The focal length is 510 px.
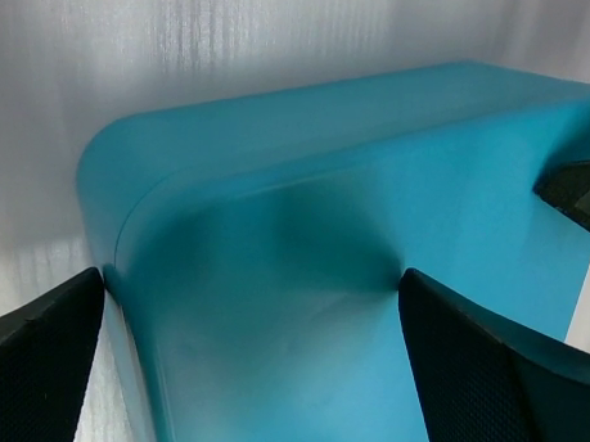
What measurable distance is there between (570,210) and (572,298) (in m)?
0.063

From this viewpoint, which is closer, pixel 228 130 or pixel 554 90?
pixel 228 130

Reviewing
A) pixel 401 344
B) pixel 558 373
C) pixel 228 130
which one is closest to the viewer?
pixel 558 373

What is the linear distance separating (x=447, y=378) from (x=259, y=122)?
0.259 feet

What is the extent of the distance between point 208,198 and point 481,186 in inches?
3.24

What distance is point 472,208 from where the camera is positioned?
0.484ft

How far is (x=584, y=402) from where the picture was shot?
0.227 ft

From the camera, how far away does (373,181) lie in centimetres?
12.4

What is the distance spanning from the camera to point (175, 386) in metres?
0.117

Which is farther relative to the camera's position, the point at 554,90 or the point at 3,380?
the point at 554,90

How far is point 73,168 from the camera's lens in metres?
0.141

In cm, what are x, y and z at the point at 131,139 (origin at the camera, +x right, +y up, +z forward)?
(-4.2, 2.1, 12.7)

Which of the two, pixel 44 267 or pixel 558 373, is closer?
pixel 558 373

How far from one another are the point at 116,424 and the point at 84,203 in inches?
3.91

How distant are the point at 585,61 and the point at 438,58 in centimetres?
9.4

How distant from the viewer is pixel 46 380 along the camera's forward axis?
0.105m

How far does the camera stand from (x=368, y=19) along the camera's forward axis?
0.563 ft

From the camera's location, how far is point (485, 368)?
9.7 cm

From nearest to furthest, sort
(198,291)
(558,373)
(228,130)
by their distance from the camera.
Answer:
(558,373) < (198,291) < (228,130)

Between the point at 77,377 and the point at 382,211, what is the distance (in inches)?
3.44

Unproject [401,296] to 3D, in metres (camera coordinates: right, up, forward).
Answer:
(0.031, -0.022, 0.150)

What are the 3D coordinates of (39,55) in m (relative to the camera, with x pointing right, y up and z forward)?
(-0.066, 0.042, 0.125)

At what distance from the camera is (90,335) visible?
0.133 meters
